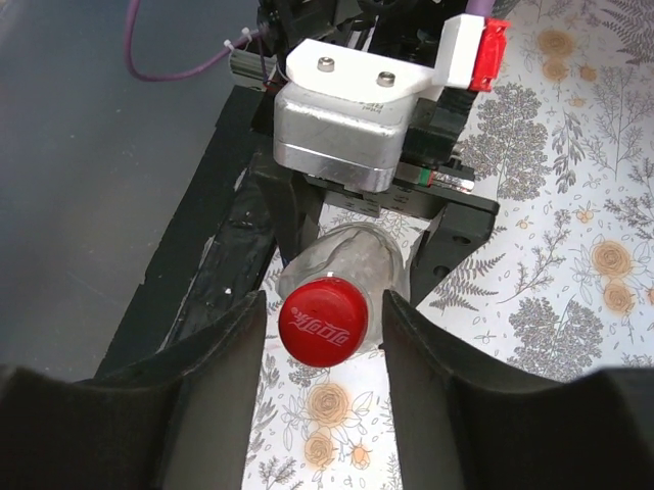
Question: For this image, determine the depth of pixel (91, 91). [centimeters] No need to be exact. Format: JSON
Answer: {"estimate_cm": 52}

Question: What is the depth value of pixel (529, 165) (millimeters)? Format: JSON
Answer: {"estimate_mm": 449}

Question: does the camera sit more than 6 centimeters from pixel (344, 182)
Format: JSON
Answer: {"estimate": true}

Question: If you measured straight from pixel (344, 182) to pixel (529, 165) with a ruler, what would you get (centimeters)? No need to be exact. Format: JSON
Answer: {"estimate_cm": 39}

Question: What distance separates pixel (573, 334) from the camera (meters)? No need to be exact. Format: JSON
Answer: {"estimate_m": 0.39}

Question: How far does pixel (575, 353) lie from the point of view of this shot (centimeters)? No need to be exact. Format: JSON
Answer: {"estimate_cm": 39}

